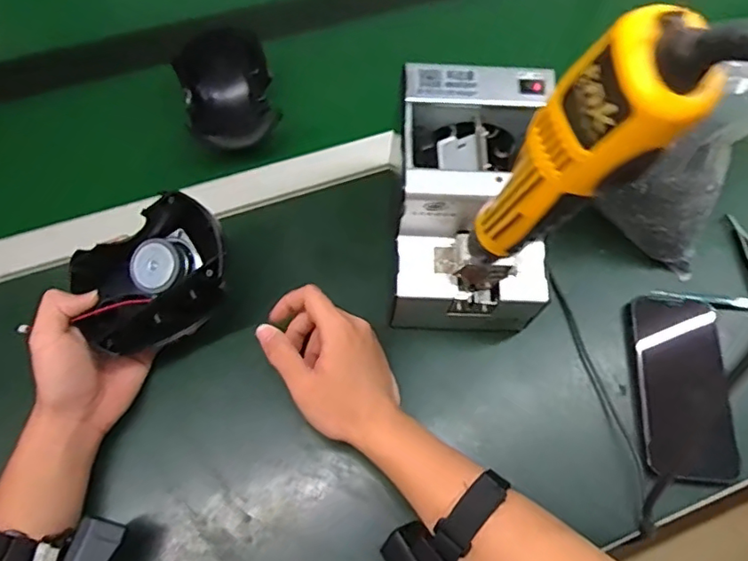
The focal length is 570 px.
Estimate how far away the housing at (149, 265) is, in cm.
43.4
